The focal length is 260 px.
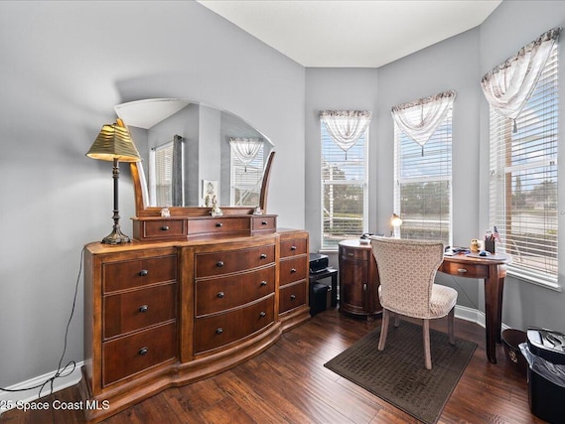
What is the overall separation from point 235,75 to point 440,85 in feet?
8.07

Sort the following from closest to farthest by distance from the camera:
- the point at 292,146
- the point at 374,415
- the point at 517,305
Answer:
1. the point at 374,415
2. the point at 517,305
3. the point at 292,146

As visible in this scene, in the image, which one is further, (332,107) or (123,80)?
(332,107)

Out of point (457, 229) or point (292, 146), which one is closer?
point (457, 229)

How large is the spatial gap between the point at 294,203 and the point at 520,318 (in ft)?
8.70

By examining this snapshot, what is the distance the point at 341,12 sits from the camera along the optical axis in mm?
2647

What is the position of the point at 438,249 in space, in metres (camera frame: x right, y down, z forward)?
(1.20, 0.29, 1.97)

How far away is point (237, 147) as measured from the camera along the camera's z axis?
9.16ft

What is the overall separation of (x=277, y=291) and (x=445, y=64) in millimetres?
3305

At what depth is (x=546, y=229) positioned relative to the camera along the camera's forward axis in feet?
7.01

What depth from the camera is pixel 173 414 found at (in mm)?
1647

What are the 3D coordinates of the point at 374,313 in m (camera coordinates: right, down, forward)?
(1.04, 1.14, 2.91)

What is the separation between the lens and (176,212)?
2330 mm

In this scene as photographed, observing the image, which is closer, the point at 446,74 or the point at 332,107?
the point at 446,74

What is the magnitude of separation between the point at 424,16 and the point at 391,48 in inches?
22.3

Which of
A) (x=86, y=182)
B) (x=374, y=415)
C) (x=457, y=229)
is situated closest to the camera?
(x=374, y=415)

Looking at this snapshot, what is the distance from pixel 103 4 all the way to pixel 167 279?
2.14 metres

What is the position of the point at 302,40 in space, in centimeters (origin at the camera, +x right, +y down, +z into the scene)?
(24, -206, 313)

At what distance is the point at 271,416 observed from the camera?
1.62m

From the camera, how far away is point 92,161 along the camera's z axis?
2.05 meters

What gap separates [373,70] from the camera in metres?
3.70

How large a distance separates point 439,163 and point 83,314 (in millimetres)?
3863

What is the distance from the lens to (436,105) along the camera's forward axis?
311 centimetres
